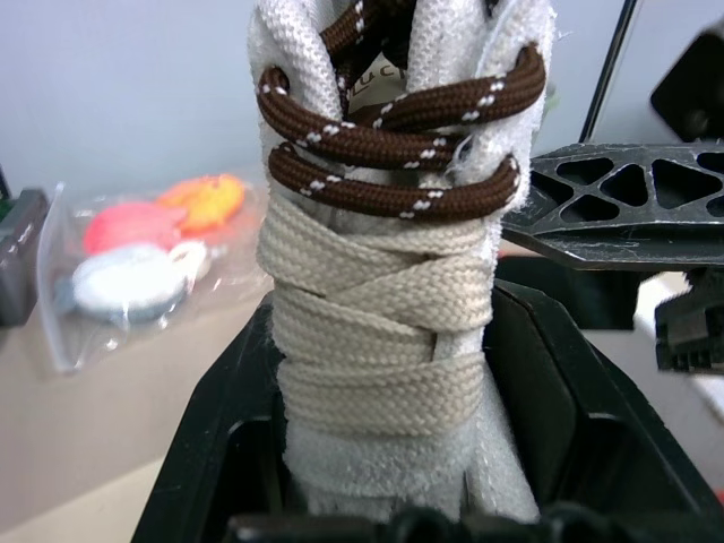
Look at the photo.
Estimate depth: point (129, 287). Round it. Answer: approximately 37 cm
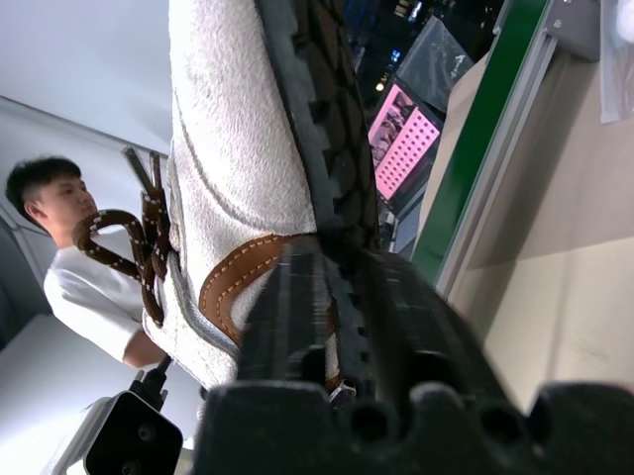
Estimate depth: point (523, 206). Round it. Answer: approximately 38 cm
